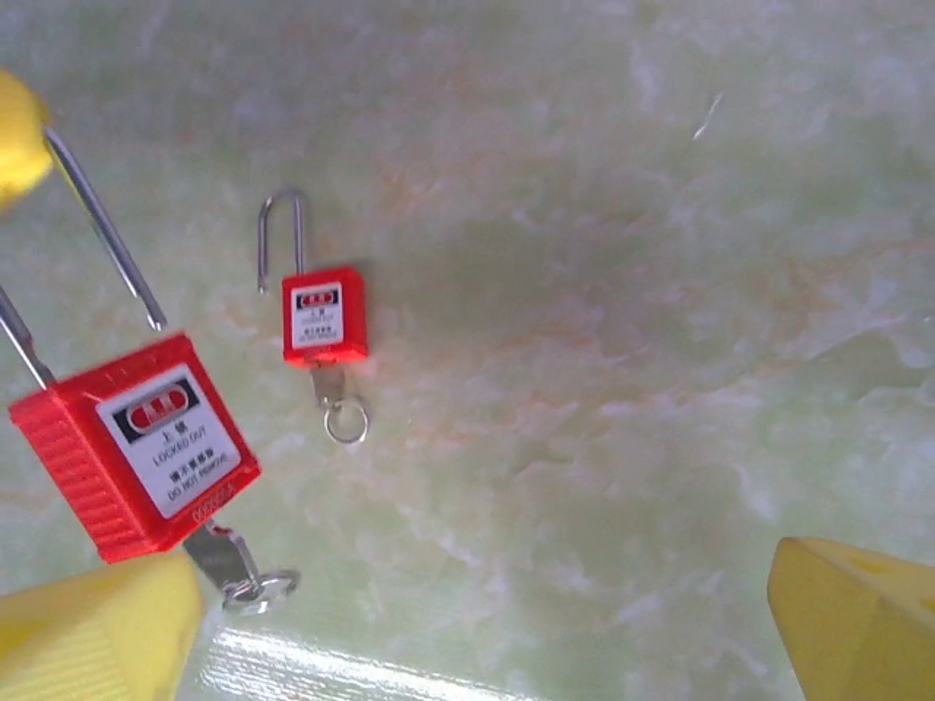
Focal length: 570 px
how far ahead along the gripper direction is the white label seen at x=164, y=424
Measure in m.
0.049
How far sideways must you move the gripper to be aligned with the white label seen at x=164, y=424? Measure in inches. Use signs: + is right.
-3.0
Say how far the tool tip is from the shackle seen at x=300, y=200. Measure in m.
0.278
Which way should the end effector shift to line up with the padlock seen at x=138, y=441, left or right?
left
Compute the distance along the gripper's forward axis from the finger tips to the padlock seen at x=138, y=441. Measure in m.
0.041
